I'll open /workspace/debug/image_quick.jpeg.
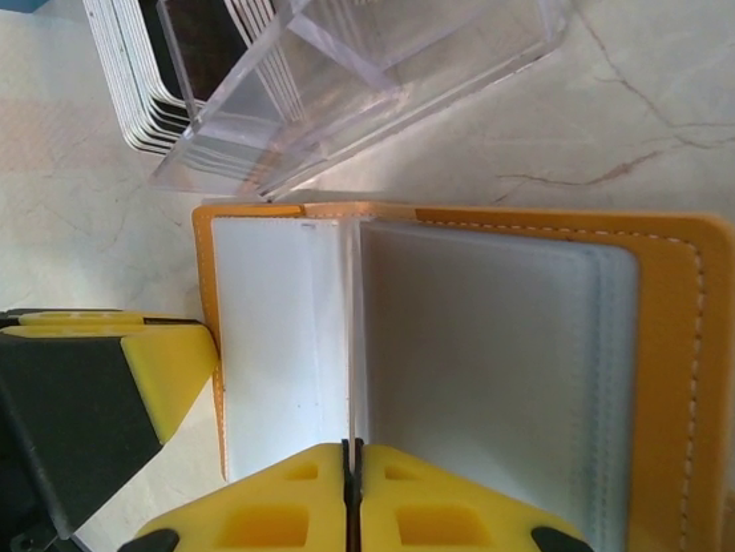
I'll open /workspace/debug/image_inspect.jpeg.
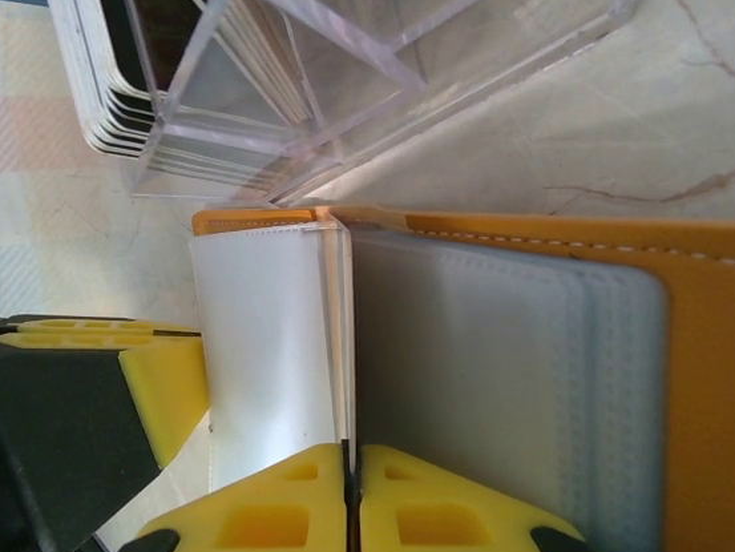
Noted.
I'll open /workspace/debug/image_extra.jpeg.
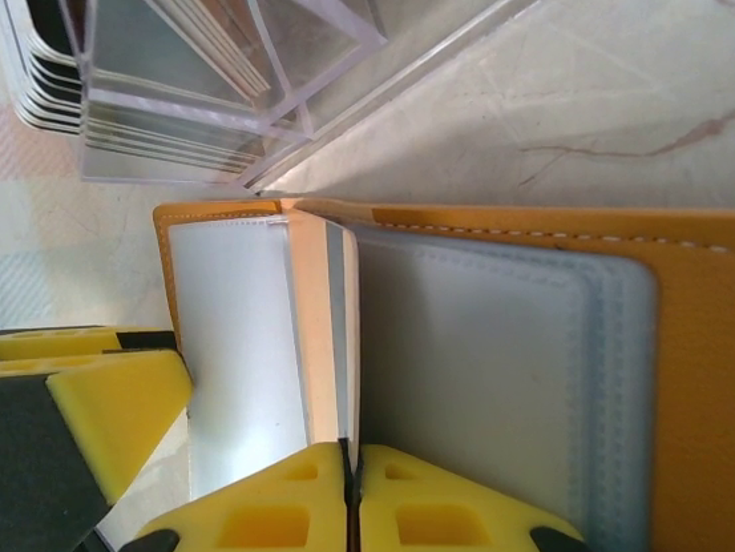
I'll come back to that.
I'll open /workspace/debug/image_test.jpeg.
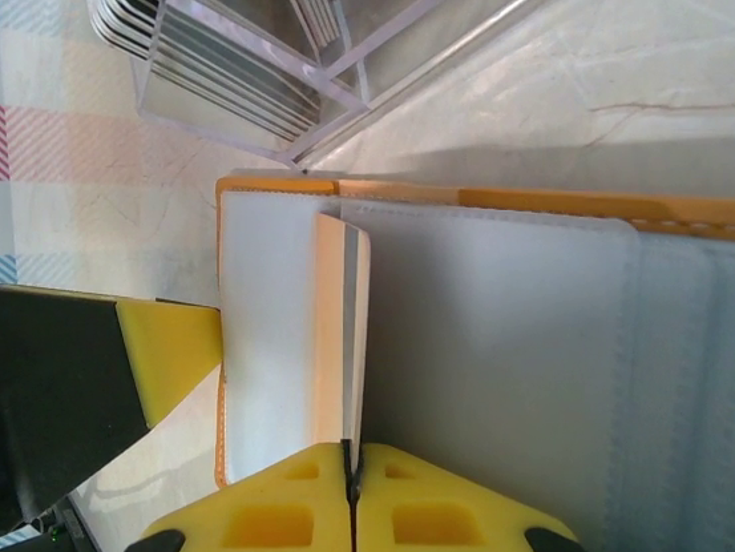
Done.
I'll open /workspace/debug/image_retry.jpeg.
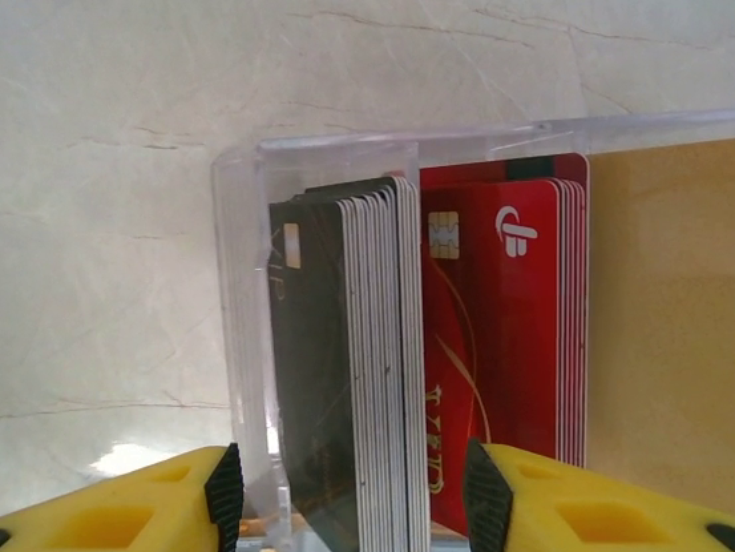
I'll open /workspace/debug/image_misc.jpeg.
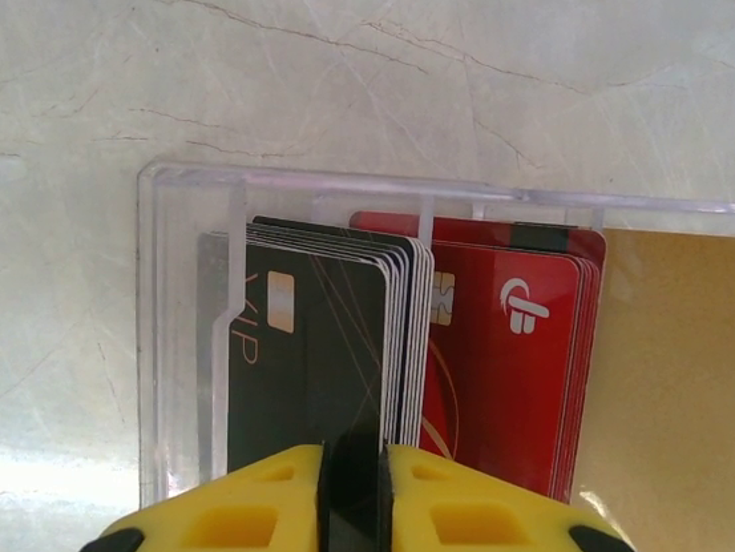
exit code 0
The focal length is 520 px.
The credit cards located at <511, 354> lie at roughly eleven centimetres from the camera.
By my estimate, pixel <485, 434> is eleven centimetres from the camera.
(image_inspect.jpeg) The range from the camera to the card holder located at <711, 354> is six centimetres.
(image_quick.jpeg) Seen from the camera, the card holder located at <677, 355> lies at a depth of nine centimetres.
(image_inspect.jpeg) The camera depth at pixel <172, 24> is seven centimetres.
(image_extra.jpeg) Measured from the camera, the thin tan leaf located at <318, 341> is twelve centimetres away.
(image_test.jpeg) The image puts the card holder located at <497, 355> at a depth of eight centimetres.
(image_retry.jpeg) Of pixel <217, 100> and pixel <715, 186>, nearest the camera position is pixel <715, 186>.
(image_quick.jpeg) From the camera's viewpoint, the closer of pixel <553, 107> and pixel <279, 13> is pixel <279, 13>.
